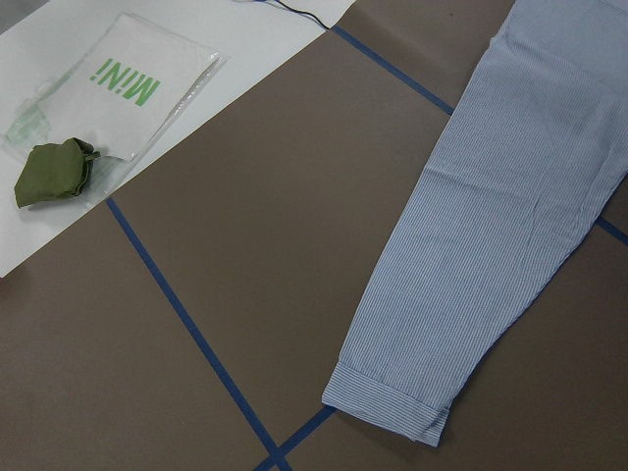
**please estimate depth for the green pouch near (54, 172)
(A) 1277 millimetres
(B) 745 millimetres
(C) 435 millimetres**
(B)

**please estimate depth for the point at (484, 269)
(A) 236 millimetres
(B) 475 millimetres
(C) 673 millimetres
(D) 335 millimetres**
(B)

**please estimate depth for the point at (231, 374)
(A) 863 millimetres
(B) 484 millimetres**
(B)

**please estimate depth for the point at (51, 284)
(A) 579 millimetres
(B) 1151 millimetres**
(A)

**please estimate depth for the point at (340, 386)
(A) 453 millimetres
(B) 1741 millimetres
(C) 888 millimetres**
(A)

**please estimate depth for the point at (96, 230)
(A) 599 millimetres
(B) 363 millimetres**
(A)

